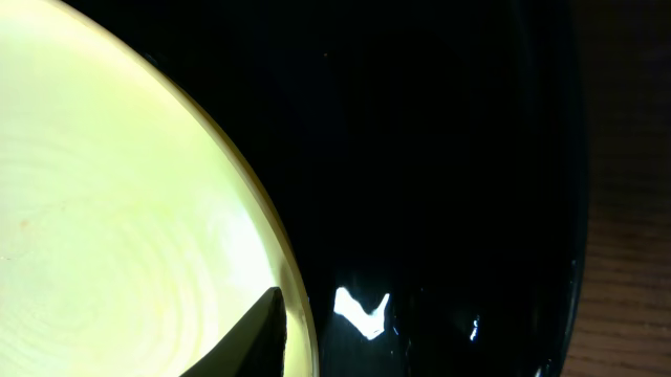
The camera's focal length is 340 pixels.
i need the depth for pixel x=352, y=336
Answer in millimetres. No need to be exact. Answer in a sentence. I'd say 101mm.
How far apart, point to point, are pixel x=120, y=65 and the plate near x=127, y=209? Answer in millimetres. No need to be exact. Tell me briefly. Best guess: 40mm.
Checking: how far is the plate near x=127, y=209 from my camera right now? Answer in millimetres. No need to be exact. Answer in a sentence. The depth is 98mm.
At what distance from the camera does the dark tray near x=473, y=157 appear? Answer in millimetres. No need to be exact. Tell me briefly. About 80mm from the camera.
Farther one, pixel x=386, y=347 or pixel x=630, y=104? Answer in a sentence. Pixel x=386, y=347 sits farther back.
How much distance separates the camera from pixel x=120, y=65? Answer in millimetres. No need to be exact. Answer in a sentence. That's 86mm.
